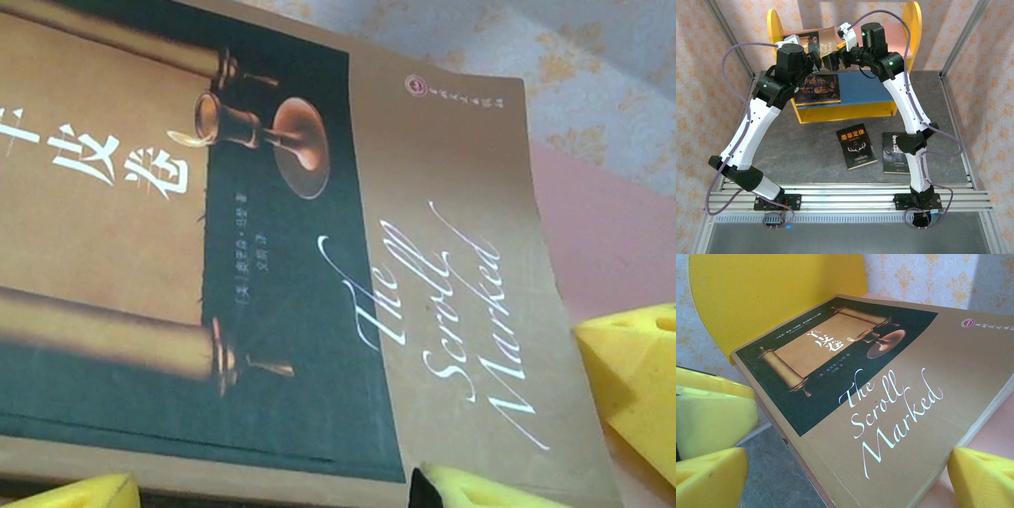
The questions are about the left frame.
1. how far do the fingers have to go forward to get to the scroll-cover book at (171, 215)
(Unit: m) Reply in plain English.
Only counting the approach direction, the scroll-cover book at (171, 215) is forward of the fingertip plane by 0.056 m.
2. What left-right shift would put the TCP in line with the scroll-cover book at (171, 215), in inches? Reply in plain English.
The side-to-side move that centers the gripper on the scroll-cover book at (171, 215) is 0.9 in left.
